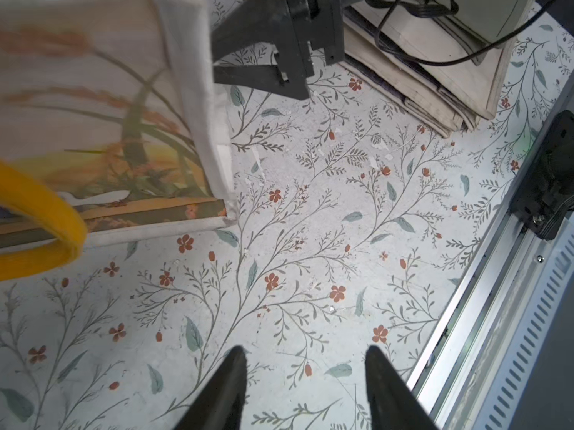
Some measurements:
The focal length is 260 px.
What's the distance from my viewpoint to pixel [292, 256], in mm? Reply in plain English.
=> Measured from the camera, pixel [292, 256] is 285 millimeters away.
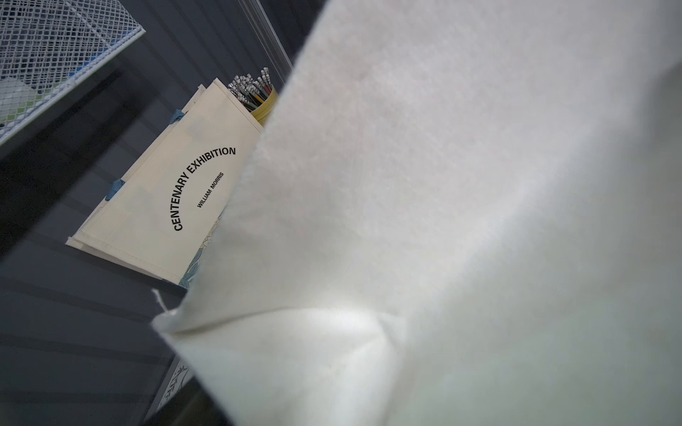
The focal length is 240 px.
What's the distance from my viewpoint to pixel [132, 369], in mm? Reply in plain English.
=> Measured from the camera, pixel [132, 369] is 412 millimeters away.
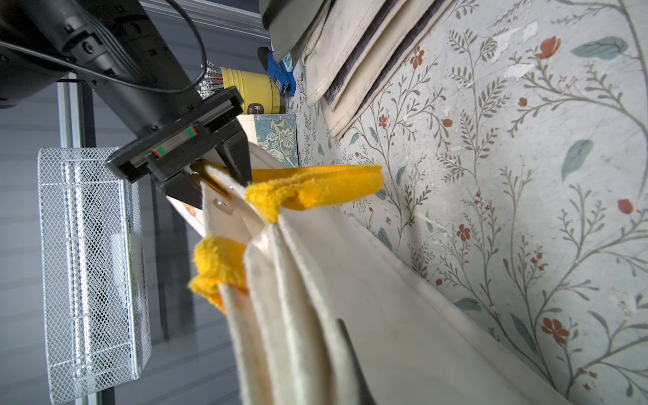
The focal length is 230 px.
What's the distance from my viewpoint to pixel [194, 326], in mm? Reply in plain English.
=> Measured from the camera, pixel [194, 326] is 533 millimeters away.
